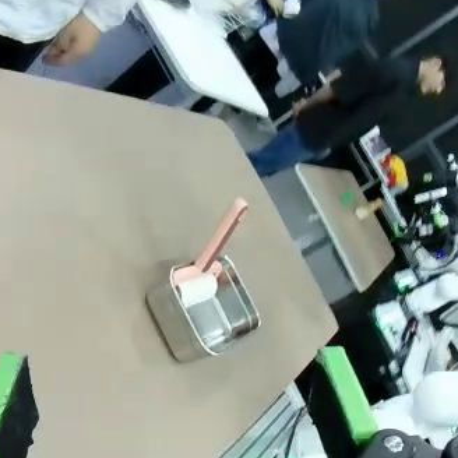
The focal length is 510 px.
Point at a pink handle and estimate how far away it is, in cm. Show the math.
Position in the image: (210, 256)
Endpoints: (200, 269), (244, 201)
Apparent size = sqrt((244 - 200)^2 + (269 - 201)^2) = 81 px
Real size: about 10.8 cm
Distance from the camera = focal length * real size / apparent size = 510 * 10.8 / 81 = 68.0 cm
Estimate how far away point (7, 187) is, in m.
0.559
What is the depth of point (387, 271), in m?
2.433
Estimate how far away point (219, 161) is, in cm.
108.4
